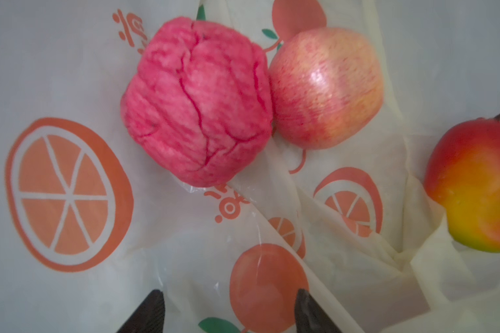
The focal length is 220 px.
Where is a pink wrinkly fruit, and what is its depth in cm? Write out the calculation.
Pixel: (199, 108)
Opposite edges: (137, 68), (269, 137)
Size in pixels = sqrt((269 - 137)^2 + (137 - 68)^2) = 149 px
Physical size ≈ 6.8 cm
Distance from the camera = focal length * physical size / size in pixels = 220 * 6.8 / 149 = 10.0 cm
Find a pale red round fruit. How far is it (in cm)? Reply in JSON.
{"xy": [327, 88], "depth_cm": 11.4}
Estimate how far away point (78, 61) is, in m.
0.131
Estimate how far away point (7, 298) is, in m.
0.121
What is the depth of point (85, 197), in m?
0.129
